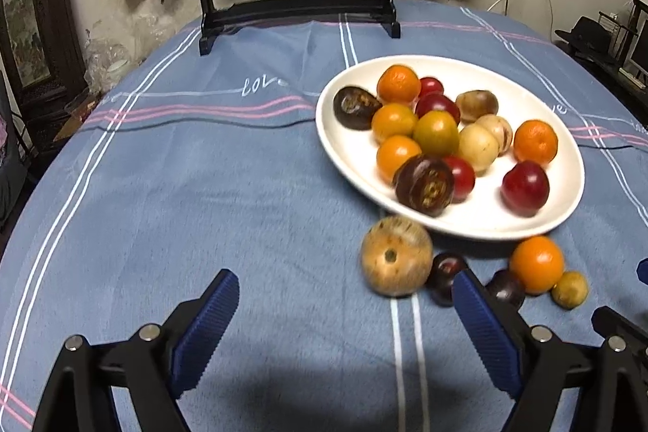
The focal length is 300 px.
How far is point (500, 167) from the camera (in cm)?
24.6
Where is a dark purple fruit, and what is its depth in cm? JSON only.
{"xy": [356, 106], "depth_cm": 25.8}
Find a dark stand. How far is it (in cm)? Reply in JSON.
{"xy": [378, 9], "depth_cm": 49.9}
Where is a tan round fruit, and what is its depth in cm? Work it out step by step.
Position in the image: (397, 249)
Endpoints: (396, 216), (396, 296)
Span in the image = 296 - 216 = 80 px
Actual span ≈ 4.7 cm
Depth = focal length × actual span / span in the image = 300 × 4.7 / 80 = 17.6 cm
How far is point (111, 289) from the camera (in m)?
0.162
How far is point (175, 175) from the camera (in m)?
0.238
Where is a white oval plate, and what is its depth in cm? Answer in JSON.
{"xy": [483, 216], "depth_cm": 20.9}
